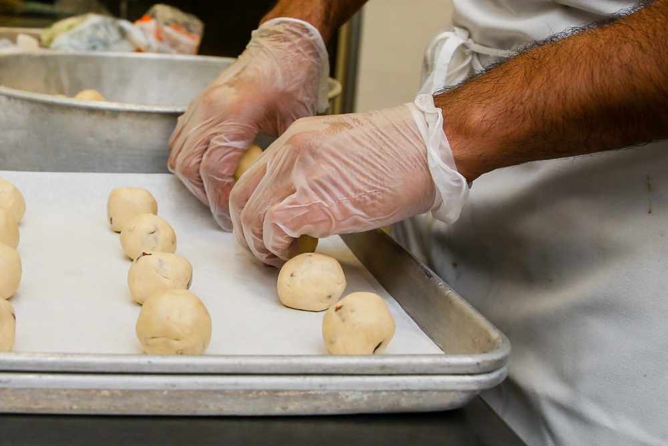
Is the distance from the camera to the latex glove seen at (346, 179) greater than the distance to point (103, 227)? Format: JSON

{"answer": false}

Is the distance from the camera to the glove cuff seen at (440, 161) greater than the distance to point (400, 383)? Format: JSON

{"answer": true}

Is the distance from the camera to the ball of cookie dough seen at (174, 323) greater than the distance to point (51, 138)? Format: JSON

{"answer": false}

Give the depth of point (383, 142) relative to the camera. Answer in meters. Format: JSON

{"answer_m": 0.554}

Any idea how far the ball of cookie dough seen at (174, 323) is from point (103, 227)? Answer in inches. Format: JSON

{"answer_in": 8.3}

